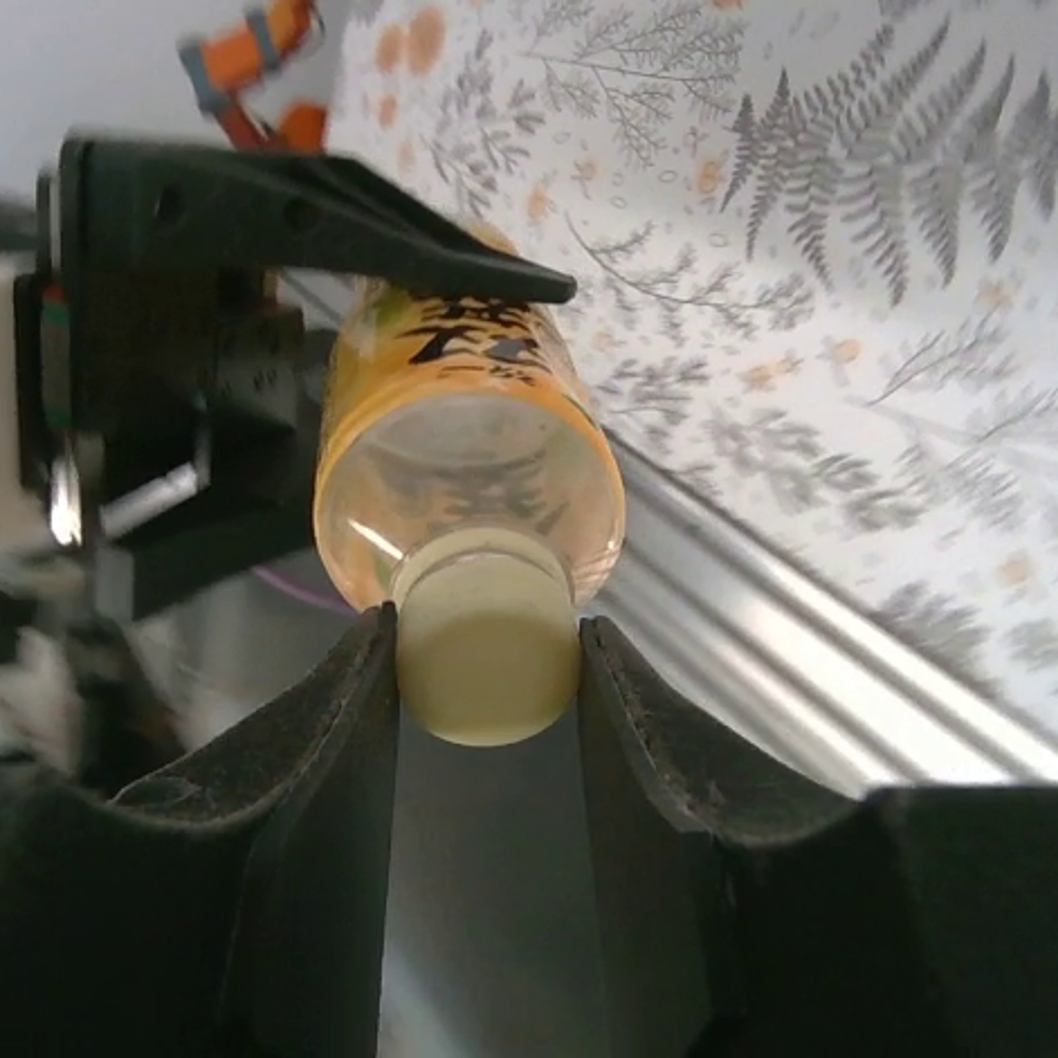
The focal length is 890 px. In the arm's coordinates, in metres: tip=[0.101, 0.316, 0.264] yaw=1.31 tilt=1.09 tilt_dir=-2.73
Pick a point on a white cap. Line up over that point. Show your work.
White cap: pixel (481, 596)
Where the gripper would land: (1053, 524)
Error right in the image ≈ 0.010 m (as if seen from straight overhead; perspective puts the point's pixel left of the landing spot)
Error up in the image ≈ 0.008 m (as if seen from straight overhead; perspective puts the point's pixel below the landing spot)
Image right, in the arm's axes = (cos(yaw), sin(yaw)) = (cos(1.31), sin(1.31)) = (0.258, 0.966)
Image up, in the arm's axes = (-sin(yaw), cos(yaw)) = (-0.966, 0.258)
Move = error right · image right + error up · image up = 0.010 · (0.258, 0.966) + 0.008 · (-0.966, 0.258) = (-0.005, 0.012) m
Target = tip + move = (0.101, 0.316) + (-0.005, 0.012) = (0.096, 0.328) m
Length of the move = √((-0.005)² + 0.012²) = 0.013 m
Lined up before moving (within 0.02 m)? 0.013 < 0.02, so yes
